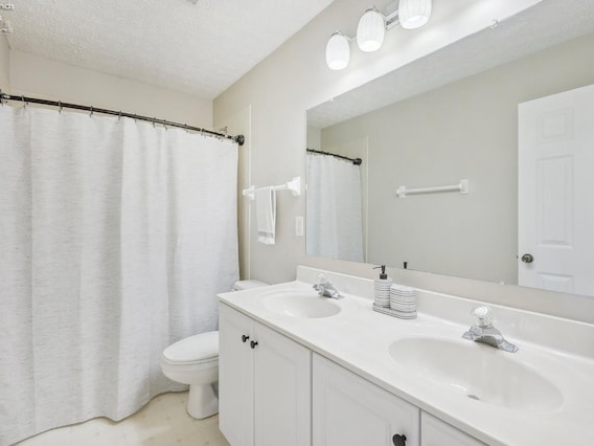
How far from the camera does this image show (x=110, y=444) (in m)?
1.52

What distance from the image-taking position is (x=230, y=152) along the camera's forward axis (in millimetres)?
2256

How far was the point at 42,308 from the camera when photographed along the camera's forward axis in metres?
1.60

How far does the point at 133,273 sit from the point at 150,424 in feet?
2.84

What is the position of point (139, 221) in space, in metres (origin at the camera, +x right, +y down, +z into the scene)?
(-0.99, -0.01, 1.84)

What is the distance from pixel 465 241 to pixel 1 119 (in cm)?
226

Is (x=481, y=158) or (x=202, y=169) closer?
(x=481, y=158)

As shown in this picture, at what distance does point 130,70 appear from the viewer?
2.23 meters

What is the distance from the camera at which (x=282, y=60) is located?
189 cm

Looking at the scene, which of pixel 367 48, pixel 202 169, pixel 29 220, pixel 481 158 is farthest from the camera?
pixel 202 169

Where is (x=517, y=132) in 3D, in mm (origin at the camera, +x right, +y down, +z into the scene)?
(726, -298, 908)

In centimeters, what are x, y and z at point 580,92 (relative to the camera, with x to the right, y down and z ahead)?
(81, -37, 78)

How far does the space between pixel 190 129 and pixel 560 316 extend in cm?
220

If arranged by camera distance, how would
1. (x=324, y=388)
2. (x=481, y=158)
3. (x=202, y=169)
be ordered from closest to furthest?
(x=324, y=388) < (x=481, y=158) < (x=202, y=169)

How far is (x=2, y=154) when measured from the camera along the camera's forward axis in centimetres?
152

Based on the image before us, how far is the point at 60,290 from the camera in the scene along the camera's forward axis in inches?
64.7

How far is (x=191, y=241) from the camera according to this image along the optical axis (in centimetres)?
206

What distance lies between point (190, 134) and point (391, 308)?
1.78 m

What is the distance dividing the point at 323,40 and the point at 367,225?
3.55ft

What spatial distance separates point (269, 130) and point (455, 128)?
1268 millimetres

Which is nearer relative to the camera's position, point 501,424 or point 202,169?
point 501,424

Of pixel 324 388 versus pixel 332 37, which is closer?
pixel 324 388

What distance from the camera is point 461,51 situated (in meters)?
1.04
